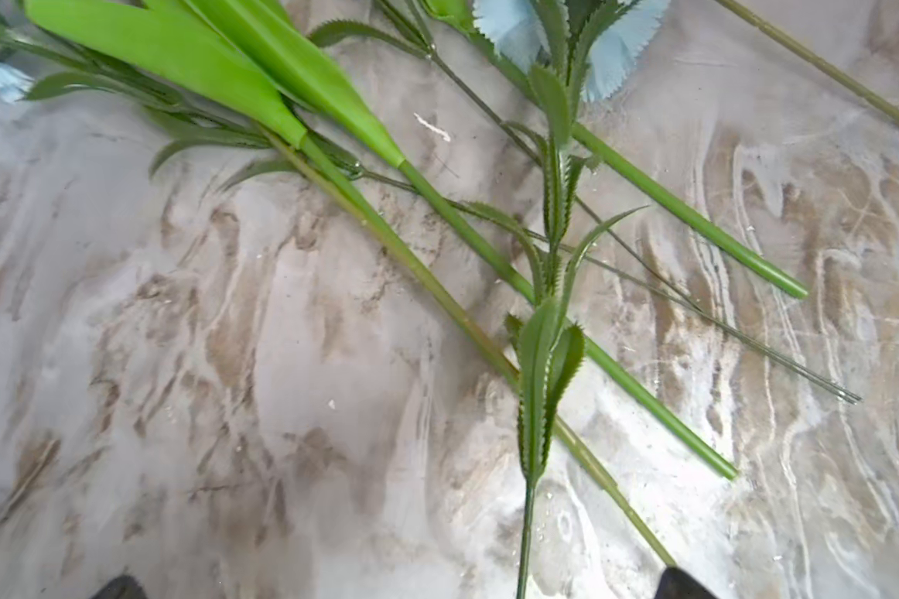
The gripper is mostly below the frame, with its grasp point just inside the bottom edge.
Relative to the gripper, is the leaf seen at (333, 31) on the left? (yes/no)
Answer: yes
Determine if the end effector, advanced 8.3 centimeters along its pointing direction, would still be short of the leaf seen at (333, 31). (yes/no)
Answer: yes
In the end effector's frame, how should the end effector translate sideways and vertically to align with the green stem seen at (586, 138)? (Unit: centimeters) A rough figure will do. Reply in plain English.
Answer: To line the gripper up with the green stem seen at (586, 138) in its own frame, it should move 8 centimeters right and 5 centimeters up.
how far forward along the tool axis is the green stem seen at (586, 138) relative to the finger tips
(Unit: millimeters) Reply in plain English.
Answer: Measured along the approach axis, the fingertips are short of the green stem seen at (586, 138) by 152 millimeters.
